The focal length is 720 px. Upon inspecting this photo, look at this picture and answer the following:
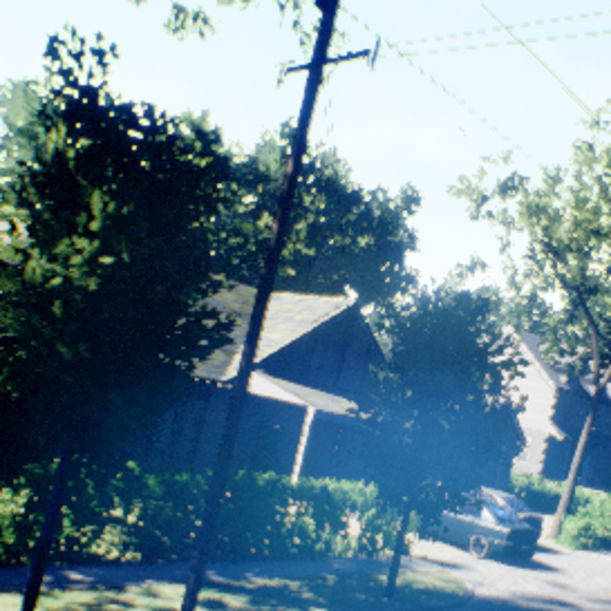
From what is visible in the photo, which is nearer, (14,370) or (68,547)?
(14,370)

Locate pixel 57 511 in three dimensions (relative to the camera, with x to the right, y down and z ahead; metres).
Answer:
(-3.08, 2.71, 9.76)

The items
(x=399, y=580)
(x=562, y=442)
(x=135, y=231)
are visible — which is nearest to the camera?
(x=135, y=231)

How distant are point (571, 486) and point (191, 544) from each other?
19.2 m

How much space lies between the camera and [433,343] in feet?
46.9

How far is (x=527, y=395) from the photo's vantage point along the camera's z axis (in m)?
53.4

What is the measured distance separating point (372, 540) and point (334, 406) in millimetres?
8396

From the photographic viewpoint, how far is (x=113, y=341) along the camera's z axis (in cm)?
884

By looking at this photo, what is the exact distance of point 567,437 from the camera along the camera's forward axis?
50.3 meters

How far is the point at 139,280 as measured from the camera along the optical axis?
9129 millimetres

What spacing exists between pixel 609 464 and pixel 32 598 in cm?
5570

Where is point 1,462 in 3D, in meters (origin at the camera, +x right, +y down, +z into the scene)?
(-3.58, 1.97, 9.40)

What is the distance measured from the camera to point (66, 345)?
8.50m

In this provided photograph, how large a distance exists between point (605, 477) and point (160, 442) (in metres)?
44.1

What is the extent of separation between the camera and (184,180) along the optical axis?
32.0 ft

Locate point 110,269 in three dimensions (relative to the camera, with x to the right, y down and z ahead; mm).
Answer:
(-2174, -357, 9019)

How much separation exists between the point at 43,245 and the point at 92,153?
7.87 feet

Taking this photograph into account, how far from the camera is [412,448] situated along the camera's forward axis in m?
13.8

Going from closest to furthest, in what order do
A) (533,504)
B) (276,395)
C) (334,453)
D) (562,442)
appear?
(276,395)
(334,453)
(533,504)
(562,442)

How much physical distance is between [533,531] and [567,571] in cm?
168

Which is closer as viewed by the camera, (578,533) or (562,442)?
(578,533)

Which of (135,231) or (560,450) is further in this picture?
(560,450)

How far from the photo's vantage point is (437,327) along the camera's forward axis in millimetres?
14114
